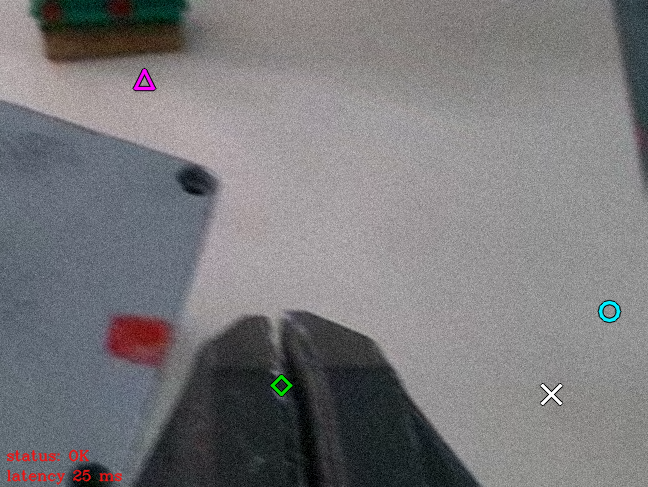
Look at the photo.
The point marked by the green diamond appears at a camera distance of 76 mm.
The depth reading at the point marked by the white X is 228 mm.
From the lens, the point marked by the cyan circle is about 249 mm away.
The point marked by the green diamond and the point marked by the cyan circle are 192 mm apart.
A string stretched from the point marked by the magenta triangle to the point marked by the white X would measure 142 mm.
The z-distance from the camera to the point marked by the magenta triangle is 249 mm.
